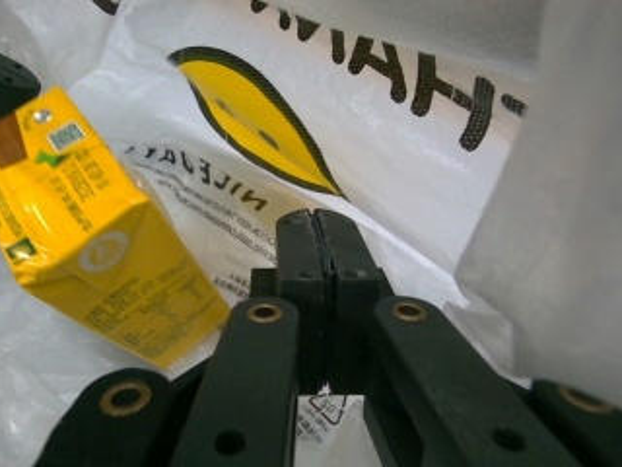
The range from the camera to pixel (2,446) is 181 mm.
The Euclidean distance from pixel (2,446) to pixel (257,323) measures 188 mm.
Relative to the camera, pixel (51,135) sits at a depth of 124 mm.
Pixel (257,323) sits 71 mm from the camera.
Of the two, pixel (191,382) and pixel (154,316), the farther is pixel (154,316).
Looking through the camera, pixel (177,222) is about 230 mm away.
Relative to the camera, pixel (298,172) sits at a depth of 243 mm.
